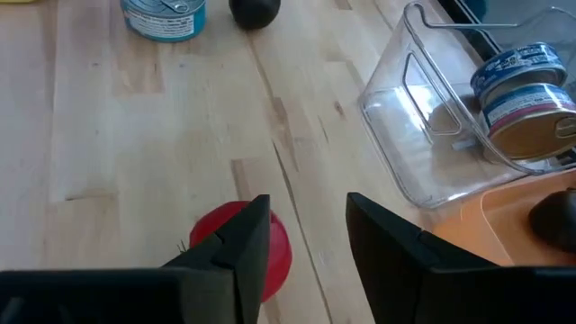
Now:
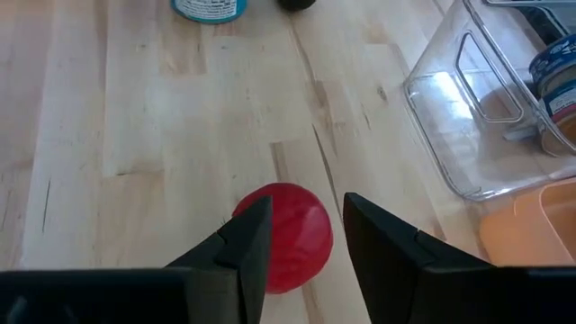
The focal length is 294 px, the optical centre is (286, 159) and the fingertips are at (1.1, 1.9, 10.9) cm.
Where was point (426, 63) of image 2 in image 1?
[378, 79]
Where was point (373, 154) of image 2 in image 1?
[332, 168]
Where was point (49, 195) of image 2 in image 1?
out of view
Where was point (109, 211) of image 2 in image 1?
[56, 239]
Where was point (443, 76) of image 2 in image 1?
[394, 92]
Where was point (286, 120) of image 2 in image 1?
[246, 137]
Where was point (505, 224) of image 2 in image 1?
[454, 229]
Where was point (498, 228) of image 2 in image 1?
[448, 233]
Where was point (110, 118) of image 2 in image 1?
[58, 140]
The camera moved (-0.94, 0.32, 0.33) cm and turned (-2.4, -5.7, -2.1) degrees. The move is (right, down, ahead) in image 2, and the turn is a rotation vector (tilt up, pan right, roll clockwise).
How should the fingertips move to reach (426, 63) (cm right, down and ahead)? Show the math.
Match in image 1: (378, 79)
Lens distortion: small, but there's too little parallax to triangulate reliably
Estimated depth ≈ 28.1 cm
Right of the camera ≈ 13.5 cm
Down from the camera ≈ -9.3 cm
From the fingertips = (right, down, depth) − fingertips = (13.5, -9.3, 28.1) − (1.1, 1.9, 10.9) = (12.4, -11.2, 17.2) cm
Is that point where the fingertips would close? no
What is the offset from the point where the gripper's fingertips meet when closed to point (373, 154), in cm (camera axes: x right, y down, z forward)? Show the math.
Match in image 1: (332, 168)
Lens distortion: small
With the camera's turn undone = (332, 168) rotated by (2.4, 5.7, 2.1) degrees = (362, 158)
Parallax in x = 362 − 373 = -11 px
Pixels from centre = 362 − 286 = 76 px
Depth = (focal length × move right − pixels from centre × move ahead) / parallax = (294 × (-0.94) − 76 × 0.33) / (-11) = (-276.36 − 25.08) / (-11) = -301.44 / (-11) = 27.4 cm
Right of the camera = (x − centre x) × depth / focal length = (373 − 286) × 27.4 / 294 = 8.1 cm
Down from the camera = (y − centre y) × depth / focal length = (154 − 159) × 27.4 / 294 = -0.5 cm
From the fingertips = (right, down, depth) − fingertips = (8.1, -0.5, 27.4) − (1.1, 1.9, 10.9) = (7.0, -2.4, 16.5) cm
Is that point where the fingertips would close? no
